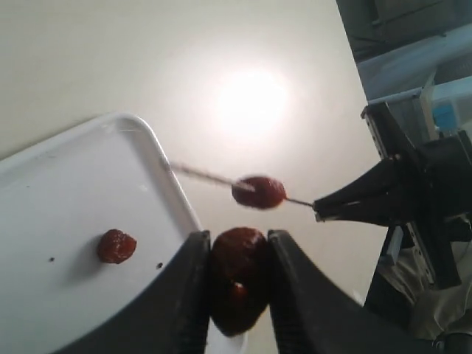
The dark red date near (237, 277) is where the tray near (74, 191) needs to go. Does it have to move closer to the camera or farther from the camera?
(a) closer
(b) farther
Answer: a
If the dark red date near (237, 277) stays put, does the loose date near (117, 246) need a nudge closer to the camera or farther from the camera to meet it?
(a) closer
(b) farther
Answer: a
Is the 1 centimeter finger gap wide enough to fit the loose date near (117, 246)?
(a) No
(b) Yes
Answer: a
